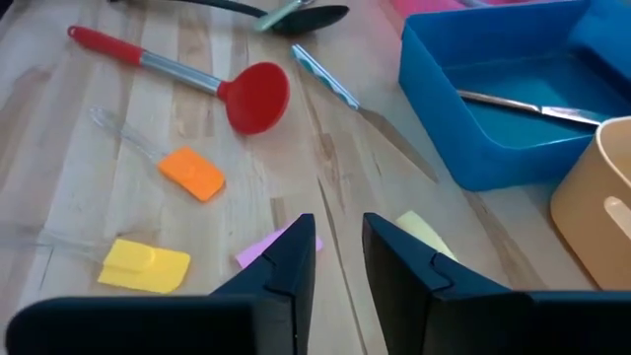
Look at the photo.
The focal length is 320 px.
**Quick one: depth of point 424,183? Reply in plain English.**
Around 0.281 metres.

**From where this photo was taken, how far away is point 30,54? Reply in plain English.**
The depth is 0.382 metres.

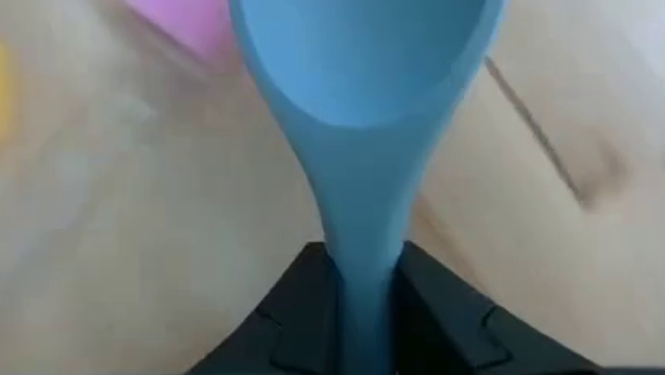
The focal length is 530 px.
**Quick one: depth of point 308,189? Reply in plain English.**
Around 0.132 metres.

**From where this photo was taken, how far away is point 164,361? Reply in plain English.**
The depth is 0.122 metres.

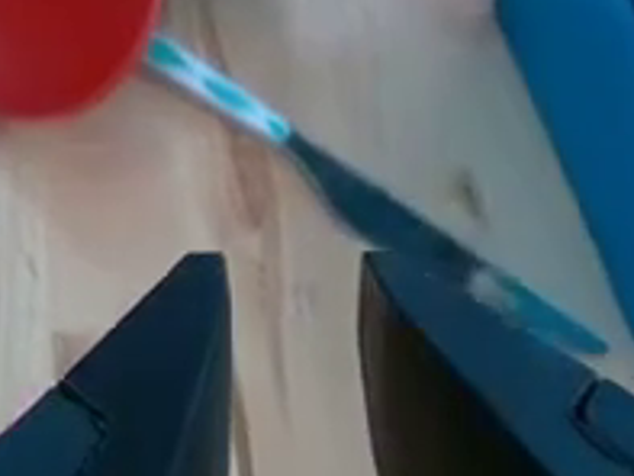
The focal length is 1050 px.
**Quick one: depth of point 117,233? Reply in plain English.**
Around 0.295 metres.

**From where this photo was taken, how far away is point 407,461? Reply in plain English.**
The depth is 0.094 metres.

